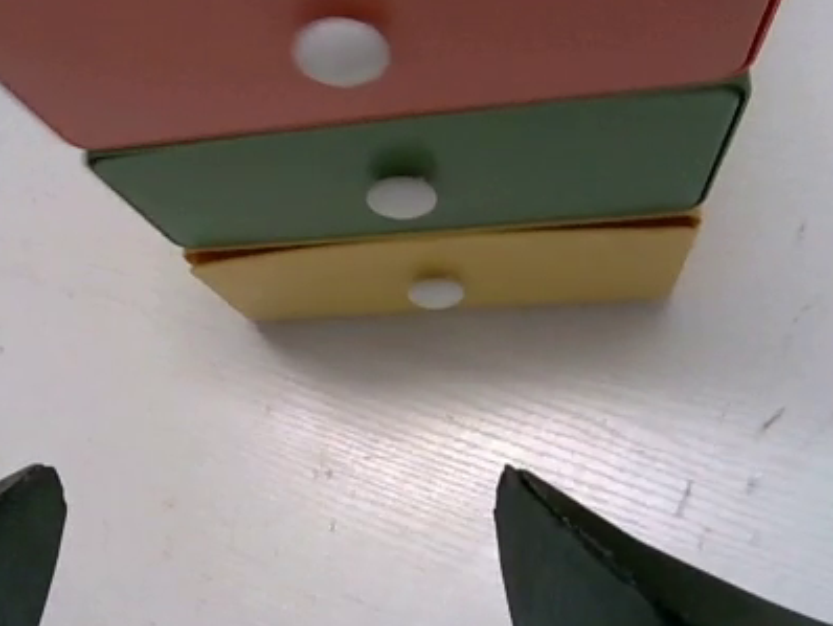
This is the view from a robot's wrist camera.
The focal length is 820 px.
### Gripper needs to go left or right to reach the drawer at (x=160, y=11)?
Left.

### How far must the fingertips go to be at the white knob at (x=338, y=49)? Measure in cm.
9.6 centimeters.

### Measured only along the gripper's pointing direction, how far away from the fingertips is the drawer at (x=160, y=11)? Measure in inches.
3.7 inches.

